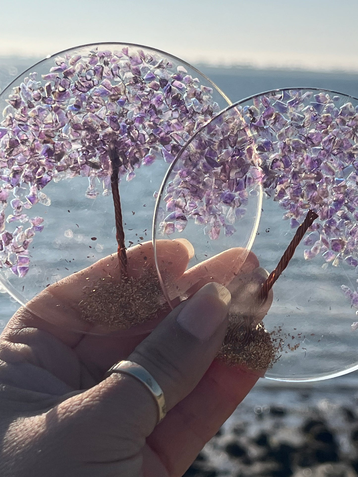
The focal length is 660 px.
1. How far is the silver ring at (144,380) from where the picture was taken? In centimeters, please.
20.6
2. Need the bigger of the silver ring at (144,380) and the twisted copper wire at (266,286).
twisted copper wire
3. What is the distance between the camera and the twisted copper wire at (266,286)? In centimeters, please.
22.6
